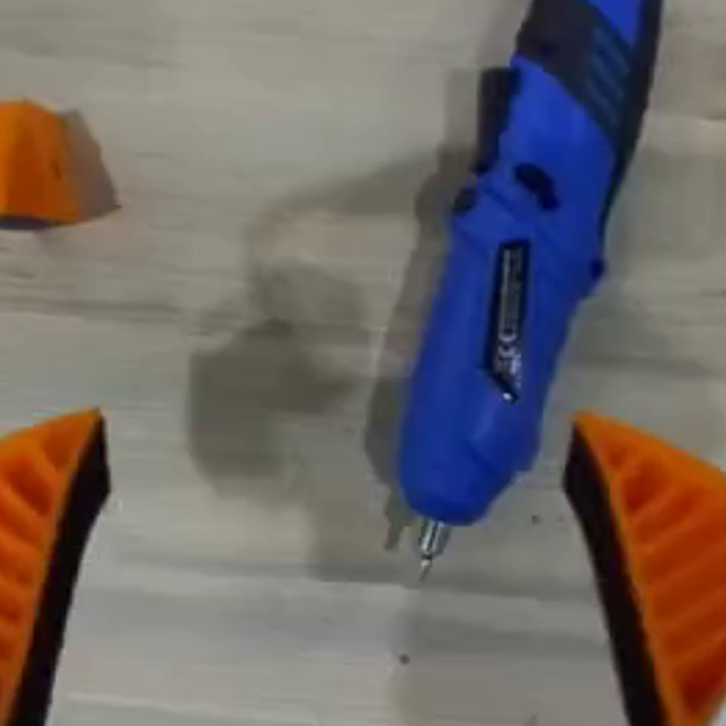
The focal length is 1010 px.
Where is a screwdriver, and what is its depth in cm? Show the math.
Pixel: (561, 103)
Edge pixels: (449, 228), (603, 266)
Size in pixels = √((603 − 449)² + (266 − 228)²) = 159 px
Real size ≈ 5.2 cm
Depth = focal length × real size ÷ size in pixels = 1010 × 5.2 ÷ 159 = 33.0 cm
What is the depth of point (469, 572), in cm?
37.8
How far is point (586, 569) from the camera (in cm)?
37.8
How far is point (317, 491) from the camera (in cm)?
37.5
